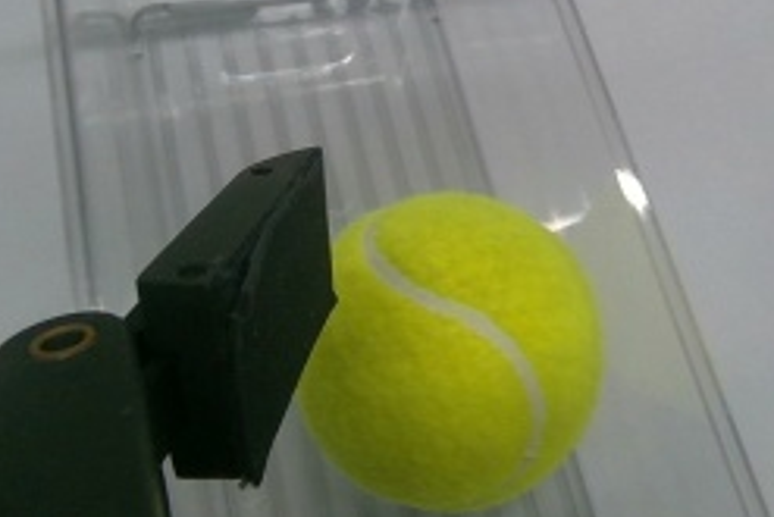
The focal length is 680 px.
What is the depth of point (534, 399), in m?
0.132
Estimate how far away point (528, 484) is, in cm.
14.0
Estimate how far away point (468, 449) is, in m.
0.130
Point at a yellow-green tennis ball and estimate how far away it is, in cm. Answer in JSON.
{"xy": [449, 386], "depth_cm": 12.8}
